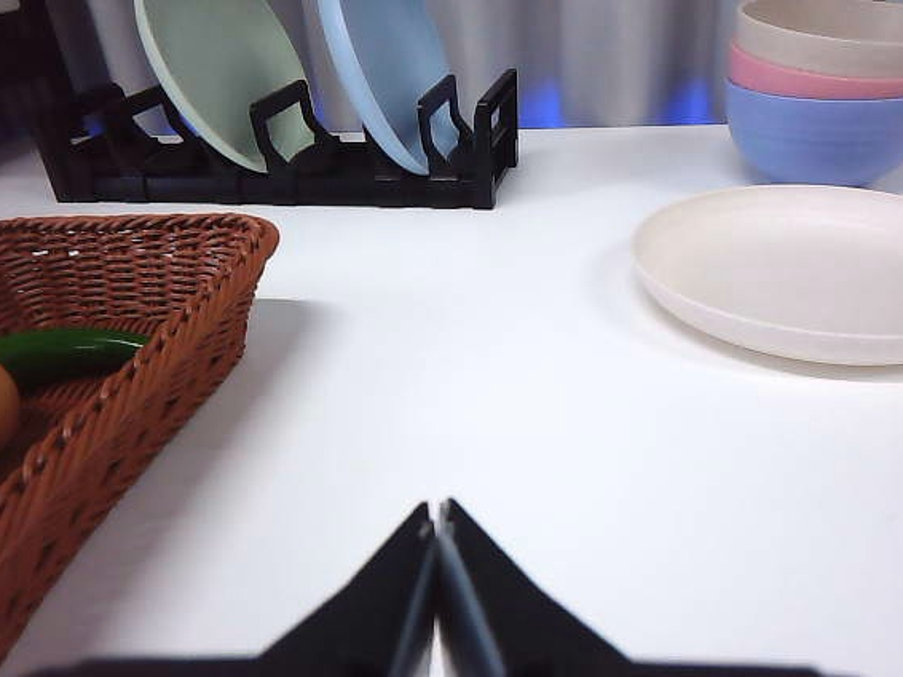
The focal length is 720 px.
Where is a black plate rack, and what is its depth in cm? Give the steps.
Position in the image: (115, 163)
Endpoints: (276, 92), (280, 203)
Span in pixels = sqrt((280 - 276)^2 + (203 - 92)^2) = 111 px
True span: about 9.1 cm
Distance from the camera = focal length * true span / span in pixels = 720 * 9.1 / 111 = 59.0 cm
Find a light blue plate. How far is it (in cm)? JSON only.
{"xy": [385, 43], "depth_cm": 57.9}
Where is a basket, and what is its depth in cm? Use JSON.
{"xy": [168, 278], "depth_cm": 39.8}
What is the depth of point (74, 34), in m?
0.77
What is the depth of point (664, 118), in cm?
72.3
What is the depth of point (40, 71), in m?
0.76
